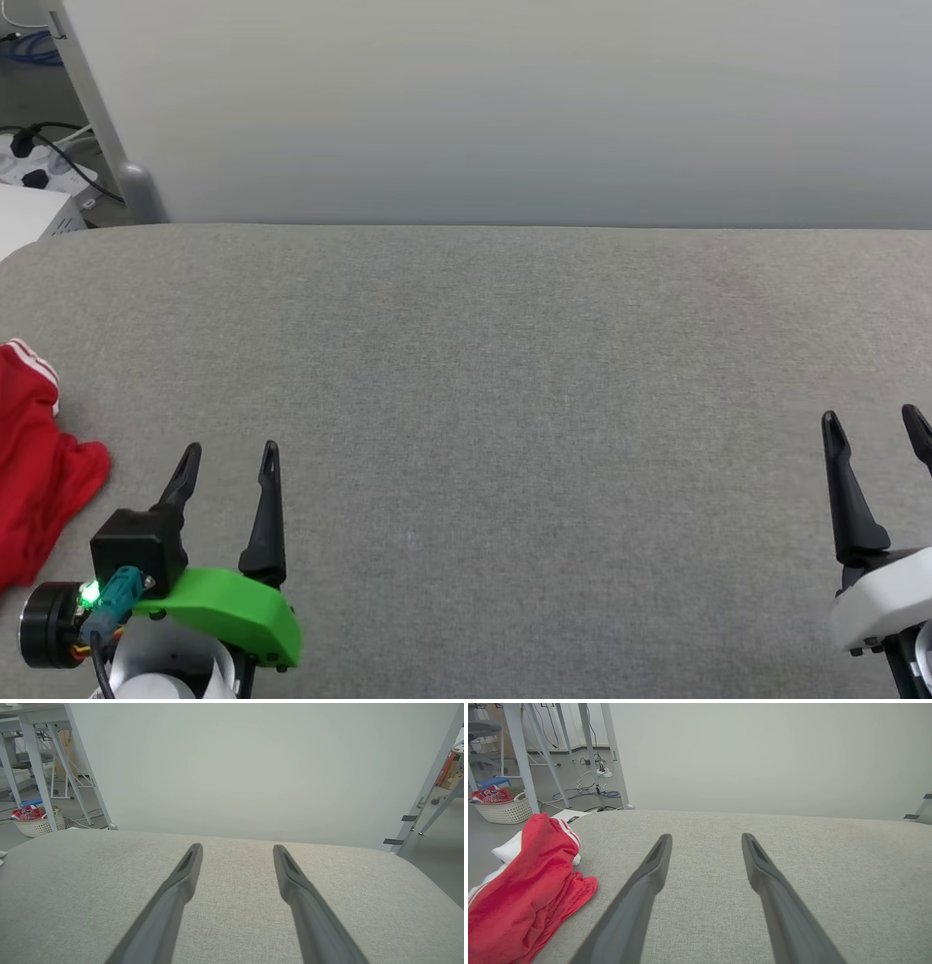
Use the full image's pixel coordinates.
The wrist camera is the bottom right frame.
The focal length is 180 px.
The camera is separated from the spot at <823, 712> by 19.8 in.
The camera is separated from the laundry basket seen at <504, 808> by 37.1 in.
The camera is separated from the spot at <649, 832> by 14.8 in.
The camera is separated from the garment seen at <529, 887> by 7.6 in.
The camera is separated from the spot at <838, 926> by 8.5 in.
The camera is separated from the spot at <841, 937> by 8.1 in.
